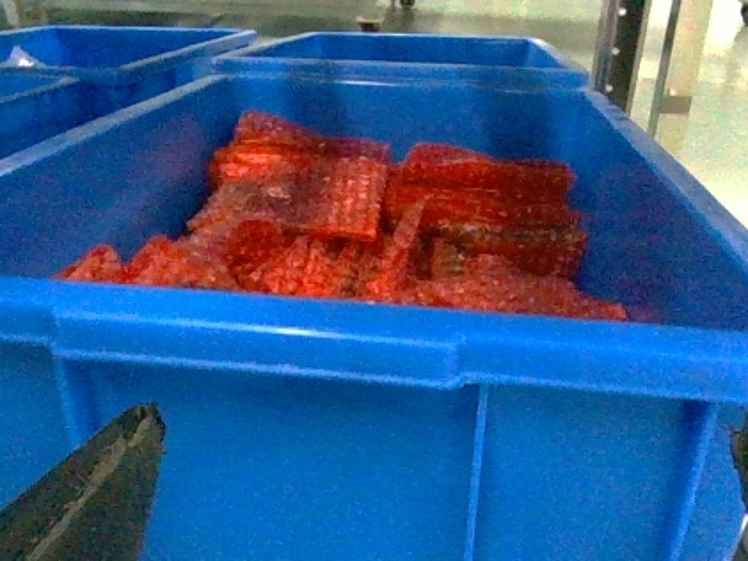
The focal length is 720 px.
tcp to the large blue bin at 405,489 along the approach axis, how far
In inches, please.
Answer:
3.5 inches.
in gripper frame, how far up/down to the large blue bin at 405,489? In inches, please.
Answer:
4.4 inches down.
